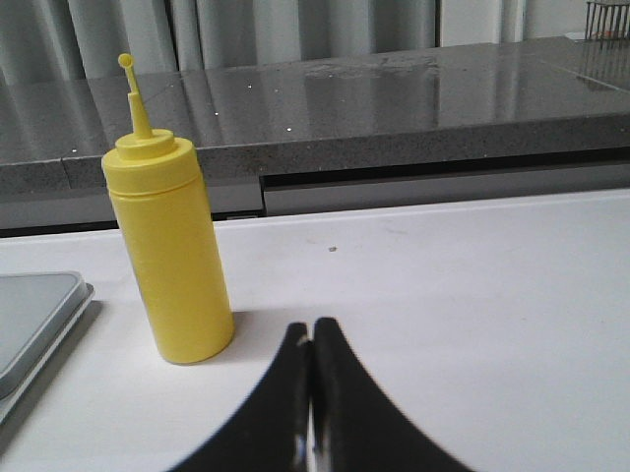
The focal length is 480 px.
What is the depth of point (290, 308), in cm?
42.2
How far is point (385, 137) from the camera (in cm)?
53.6
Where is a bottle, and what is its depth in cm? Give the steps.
Location: (154, 177)
Endpoints: (118, 219), (206, 195)
Size in pixels = √((206 − 118)² + (219 − 195)²) = 91 px
True size ≈ 5.9 cm
Depth = focal length × true size / size in pixels = 480 × 5.9 / 91 = 31.1 cm
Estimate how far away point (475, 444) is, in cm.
28.6
